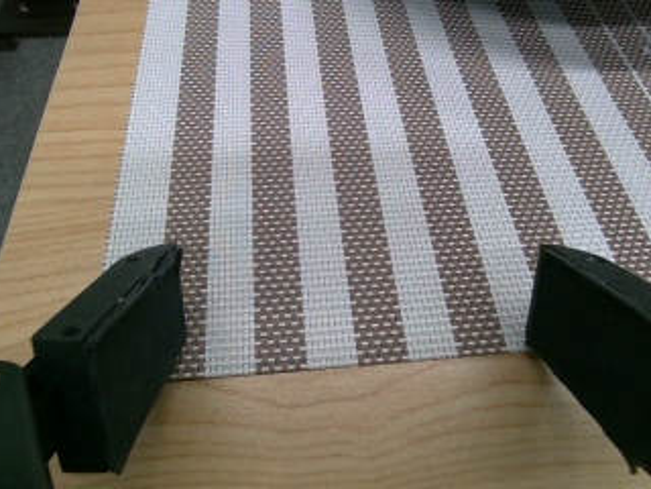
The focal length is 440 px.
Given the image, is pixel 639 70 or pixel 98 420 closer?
pixel 98 420

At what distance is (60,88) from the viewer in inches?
5.43

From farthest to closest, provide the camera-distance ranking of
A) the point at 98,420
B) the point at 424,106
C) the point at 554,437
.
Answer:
the point at 424,106
the point at 554,437
the point at 98,420

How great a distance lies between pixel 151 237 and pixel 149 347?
4.6 cm

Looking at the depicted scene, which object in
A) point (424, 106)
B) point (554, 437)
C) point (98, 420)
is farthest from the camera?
point (424, 106)

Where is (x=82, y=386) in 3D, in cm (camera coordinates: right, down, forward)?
(-3.3, 1.9, 5.9)

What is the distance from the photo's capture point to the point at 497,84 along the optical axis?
14.4 centimetres

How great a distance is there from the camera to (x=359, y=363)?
0.099m

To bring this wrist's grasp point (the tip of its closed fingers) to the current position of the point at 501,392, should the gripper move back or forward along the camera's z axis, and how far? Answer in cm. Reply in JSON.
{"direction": "back", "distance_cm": 1.7}

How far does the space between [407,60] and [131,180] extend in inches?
3.79

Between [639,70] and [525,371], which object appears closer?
[525,371]

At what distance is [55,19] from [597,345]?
149.0 cm

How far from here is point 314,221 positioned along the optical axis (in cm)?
11.7

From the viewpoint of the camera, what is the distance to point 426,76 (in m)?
0.145

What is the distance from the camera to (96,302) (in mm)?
67

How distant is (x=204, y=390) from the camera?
0.313 ft

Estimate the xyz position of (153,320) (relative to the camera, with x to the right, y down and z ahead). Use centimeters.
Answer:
(-3.0, 1.3, 7.5)

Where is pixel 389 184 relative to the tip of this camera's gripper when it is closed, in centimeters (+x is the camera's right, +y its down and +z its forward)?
(1.0, -2.4, 0.9)

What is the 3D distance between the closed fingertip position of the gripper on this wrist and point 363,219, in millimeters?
15

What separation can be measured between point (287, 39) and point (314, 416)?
122mm

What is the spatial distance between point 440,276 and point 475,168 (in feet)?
0.121

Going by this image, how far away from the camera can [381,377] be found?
0.097m

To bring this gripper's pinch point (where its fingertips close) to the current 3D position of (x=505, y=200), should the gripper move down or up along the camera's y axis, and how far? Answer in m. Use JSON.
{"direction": "up", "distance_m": 0.019}

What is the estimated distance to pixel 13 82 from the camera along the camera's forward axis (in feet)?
3.557

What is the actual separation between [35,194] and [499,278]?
0.408 feet

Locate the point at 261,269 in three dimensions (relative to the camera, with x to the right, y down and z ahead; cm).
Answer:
(-1.6, 0.6, 10.9)
